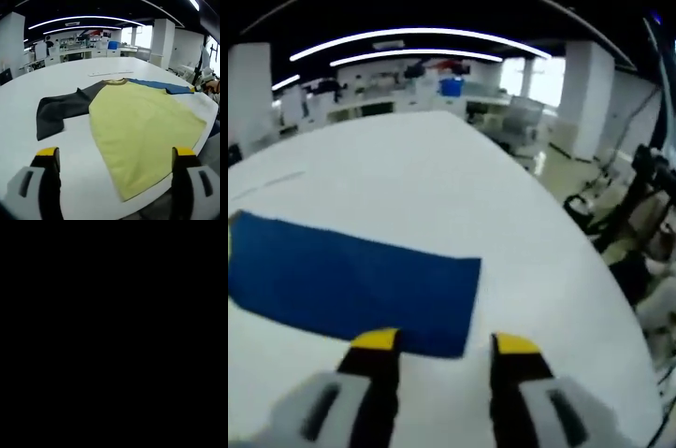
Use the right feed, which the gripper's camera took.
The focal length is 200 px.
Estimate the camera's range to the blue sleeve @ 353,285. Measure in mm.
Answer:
145 mm
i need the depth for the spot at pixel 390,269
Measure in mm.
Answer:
161 mm
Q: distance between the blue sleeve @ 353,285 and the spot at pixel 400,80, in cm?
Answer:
627.5 cm
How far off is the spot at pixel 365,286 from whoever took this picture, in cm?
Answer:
14.5 cm
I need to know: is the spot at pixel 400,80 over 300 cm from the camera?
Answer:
yes
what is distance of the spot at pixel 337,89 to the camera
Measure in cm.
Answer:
306.6 cm
